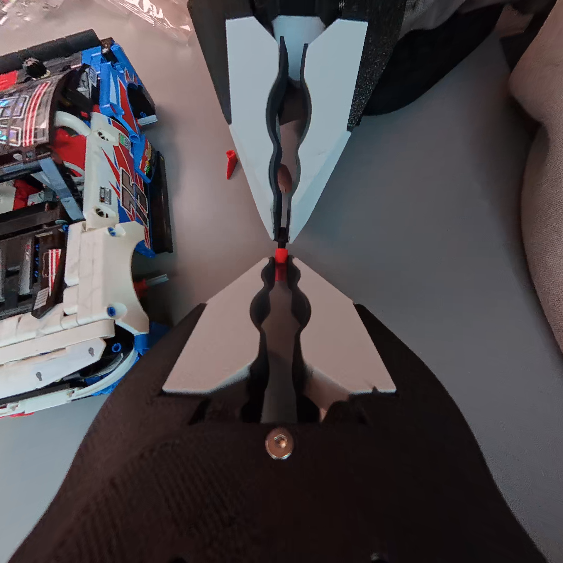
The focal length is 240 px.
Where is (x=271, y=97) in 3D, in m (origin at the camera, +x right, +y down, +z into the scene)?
(-0.005, -0.089, 0.115)

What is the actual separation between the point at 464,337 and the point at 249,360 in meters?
0.134

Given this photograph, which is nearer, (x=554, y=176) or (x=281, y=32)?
(x=281, y=32)

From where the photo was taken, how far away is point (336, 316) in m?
0.089

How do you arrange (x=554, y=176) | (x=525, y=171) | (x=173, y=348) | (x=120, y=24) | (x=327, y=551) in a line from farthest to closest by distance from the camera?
(x=120, y=24), (x=525, y=171), (x=554, y=176), (x=173, y=348), (x=327, y=551)

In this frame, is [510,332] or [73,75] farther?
[73,75]

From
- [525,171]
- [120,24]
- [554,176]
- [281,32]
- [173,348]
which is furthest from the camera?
[120,24]

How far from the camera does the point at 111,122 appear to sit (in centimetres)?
17.1

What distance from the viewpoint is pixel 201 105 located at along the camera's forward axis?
0.225 meters

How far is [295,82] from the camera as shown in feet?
0.471

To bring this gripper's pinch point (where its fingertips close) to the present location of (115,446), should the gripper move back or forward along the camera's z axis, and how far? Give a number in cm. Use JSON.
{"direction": "back", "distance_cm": 10.0}

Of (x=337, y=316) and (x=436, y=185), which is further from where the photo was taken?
(x=436, y=185)

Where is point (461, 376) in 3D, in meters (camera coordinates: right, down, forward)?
(0.101, 0.053, 0.132)

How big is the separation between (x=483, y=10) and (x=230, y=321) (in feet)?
1.048

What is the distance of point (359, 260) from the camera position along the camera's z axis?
0.528 ft

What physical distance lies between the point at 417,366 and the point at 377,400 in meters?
0.019

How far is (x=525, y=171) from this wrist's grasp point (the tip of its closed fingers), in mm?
181

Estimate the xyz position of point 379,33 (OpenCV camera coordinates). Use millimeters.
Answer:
(42, -106, 101)

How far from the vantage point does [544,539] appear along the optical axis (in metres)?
0.108

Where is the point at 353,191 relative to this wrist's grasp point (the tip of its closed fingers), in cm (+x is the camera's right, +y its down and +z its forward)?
(5.4, -5.4, 2.5)

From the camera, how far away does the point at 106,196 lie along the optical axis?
0.483 feet

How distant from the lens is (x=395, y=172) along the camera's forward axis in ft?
0.586

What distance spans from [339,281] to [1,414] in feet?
0.667

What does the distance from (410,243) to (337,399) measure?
0.132 metres

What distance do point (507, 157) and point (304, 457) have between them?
23.7 centimetres

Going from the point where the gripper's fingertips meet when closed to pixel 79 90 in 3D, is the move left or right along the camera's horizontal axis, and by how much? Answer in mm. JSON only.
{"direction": "left", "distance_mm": 136}

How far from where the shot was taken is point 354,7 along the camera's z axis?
100 millimetres
